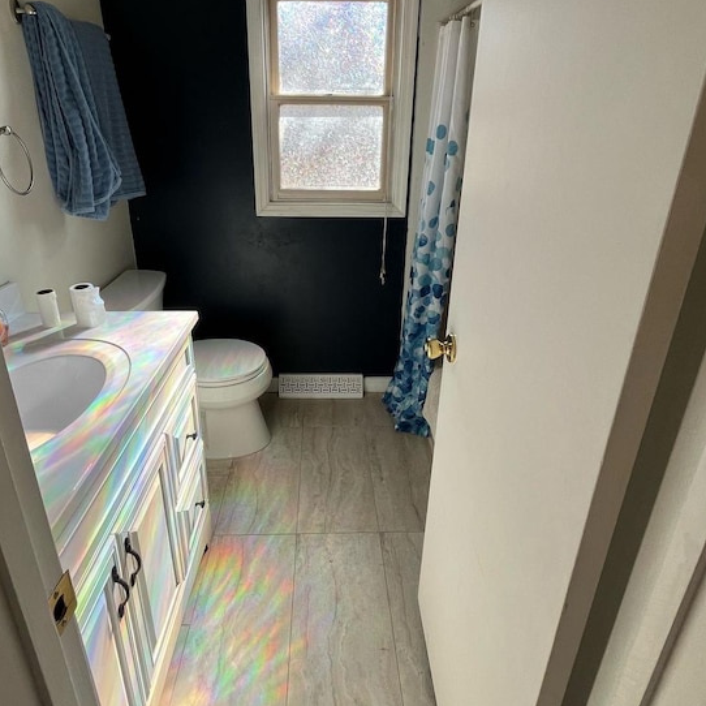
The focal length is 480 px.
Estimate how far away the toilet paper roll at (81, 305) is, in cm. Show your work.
Endpoints: (83, 282), (83, 327)
Real size ≈ 12.6 cm
Size in the image = 327 - 282 = 45 px
Distance from the camera = focal length × real size / size in the image = 480 × 12.6 / 45 = 134.4 cm
